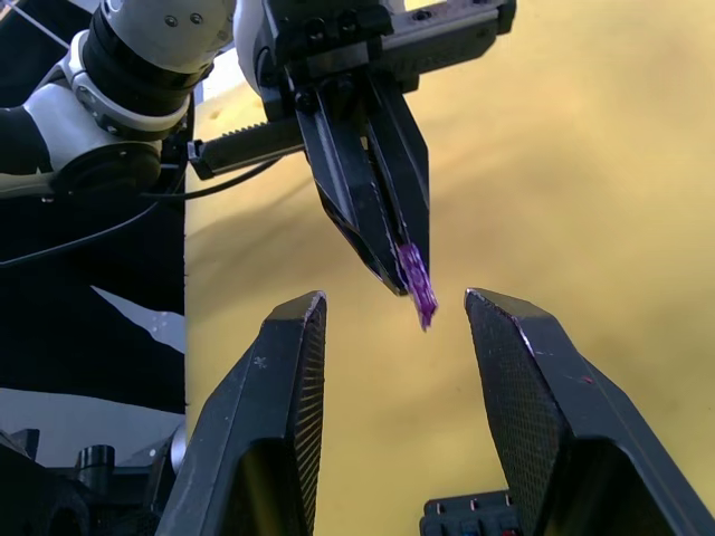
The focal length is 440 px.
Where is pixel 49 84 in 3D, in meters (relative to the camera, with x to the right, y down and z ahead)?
(-0.183, -0.107, 0.258)

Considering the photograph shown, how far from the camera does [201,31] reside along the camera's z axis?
206 mm

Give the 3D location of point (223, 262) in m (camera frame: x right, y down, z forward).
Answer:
(-0.108, 0.000, 0.355)

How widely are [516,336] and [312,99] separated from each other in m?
0.100

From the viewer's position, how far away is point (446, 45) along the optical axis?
0.465ft

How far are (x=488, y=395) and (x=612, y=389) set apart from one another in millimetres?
29

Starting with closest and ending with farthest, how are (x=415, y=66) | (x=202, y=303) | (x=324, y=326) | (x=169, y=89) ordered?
(x=324, y=326) < (x=415, y=66) < (x=169, y=89) < (x=202, y=303)

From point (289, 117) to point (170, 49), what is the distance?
0.338 feet

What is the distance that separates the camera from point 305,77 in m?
0.135

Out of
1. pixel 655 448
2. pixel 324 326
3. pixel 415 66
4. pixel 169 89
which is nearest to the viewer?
pixel 655 448

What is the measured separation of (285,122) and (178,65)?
0.107m

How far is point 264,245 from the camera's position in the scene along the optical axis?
13.63 inches

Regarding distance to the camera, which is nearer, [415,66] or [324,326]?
[324,326]

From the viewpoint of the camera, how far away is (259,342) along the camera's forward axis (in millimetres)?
73

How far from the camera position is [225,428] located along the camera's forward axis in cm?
6.0

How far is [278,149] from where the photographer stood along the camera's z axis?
16.3 centimetres

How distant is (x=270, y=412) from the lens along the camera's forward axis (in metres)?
0.061

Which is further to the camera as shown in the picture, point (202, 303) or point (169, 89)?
point (202, 303)

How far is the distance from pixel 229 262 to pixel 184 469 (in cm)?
30.8

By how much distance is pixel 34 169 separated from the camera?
25.6cm

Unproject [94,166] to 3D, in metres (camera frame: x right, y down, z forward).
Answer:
(-0.159, -0.059, 0.263)

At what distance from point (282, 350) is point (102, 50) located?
0.748 ft

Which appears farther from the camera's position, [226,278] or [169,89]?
[226,278]
